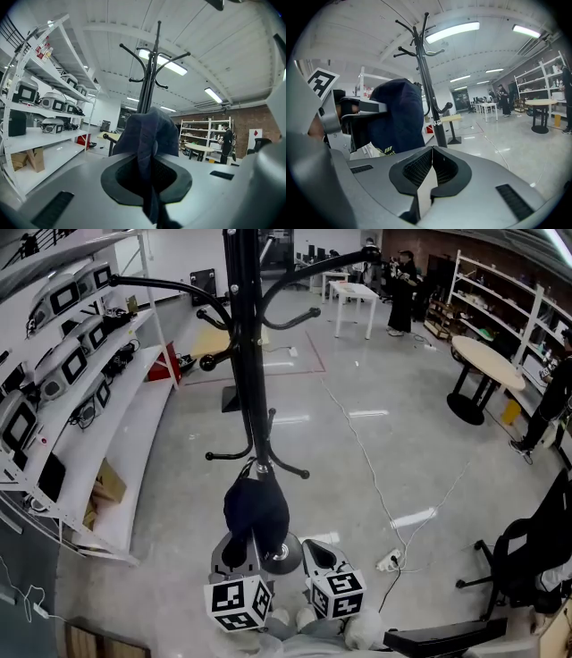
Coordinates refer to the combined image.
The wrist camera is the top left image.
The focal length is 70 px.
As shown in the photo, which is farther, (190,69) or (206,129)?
(206,129)

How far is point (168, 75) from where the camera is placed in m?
2.167

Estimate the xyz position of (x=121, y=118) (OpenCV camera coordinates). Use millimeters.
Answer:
(-1481, 251, 4943)

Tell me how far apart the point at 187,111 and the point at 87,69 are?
19.109 feet

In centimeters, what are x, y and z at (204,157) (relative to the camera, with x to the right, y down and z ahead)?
(270.8, 188.9, 238.8)

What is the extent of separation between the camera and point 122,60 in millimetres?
1870

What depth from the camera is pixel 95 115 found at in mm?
4610

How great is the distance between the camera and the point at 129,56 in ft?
5.588

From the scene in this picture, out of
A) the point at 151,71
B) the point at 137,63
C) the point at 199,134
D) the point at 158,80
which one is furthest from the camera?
the point at 199,134

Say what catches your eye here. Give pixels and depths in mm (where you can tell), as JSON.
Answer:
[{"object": "cloth", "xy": [148, 135]}, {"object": "coat stand", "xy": [150, 69], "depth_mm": 325}]

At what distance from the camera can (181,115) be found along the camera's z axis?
4.716 m

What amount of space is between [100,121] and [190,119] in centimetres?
586.1

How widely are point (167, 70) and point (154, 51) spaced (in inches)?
78.74

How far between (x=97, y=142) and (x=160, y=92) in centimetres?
354.4

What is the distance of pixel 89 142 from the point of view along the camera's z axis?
1895mm

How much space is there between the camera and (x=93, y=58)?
159.9cm

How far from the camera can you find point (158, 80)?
258.0 centimetres

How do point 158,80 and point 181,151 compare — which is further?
point 181,151
